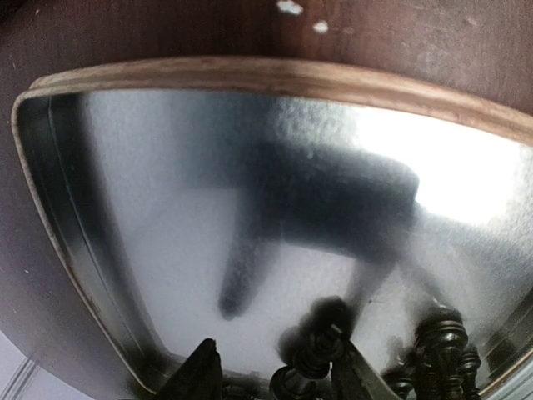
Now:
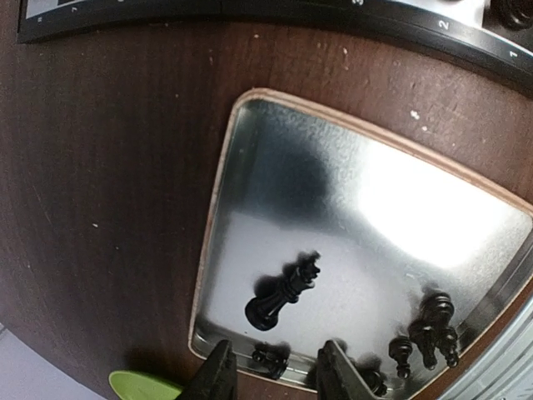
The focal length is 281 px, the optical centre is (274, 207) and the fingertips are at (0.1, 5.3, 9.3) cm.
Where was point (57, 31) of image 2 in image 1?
out of view
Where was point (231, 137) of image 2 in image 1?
[30, 162]
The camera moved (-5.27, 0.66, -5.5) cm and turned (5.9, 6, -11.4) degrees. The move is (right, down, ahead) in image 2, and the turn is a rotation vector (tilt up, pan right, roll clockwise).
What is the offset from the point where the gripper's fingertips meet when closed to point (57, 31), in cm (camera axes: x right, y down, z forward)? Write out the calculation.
Same point in image 1: out of view, so can't triangulate
Depth ≈ 9.6 cm
Right of the camera ≈ -11.3 cm
Down from the camera ≈ -9.2 cm
Offset = (right, down, depth) − fingertips = (-11.3, -9.2, 9.6) − (0.1, 5.3, 9.3) = (-11.4, -14.5, 0.3) cm
Is that point where the fingertips would close? no
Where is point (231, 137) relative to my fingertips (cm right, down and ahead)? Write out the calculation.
Same point in image 1: (30, 162)
Lens distortion: too large to triangulate
Depth ≈ 11.0 cm
Right of the camera = (x − centre x) × depth ÷ focal length = (231 − 274) × 11.0 ÷ 281 = -1.7 cm
Down from the camera = (y − centre y) × depth ÷ focal length = (137 − 207) × 11.0 ÷ 281 = -2.7 cm
Offset = (right, down, depth) − fingertips = (-1.7, -2.7, 11.0) − (0.1, 5.3, 9.3) = (-1.8, -8.0, 1.7) cm
Is that point where the fingertips would close? no
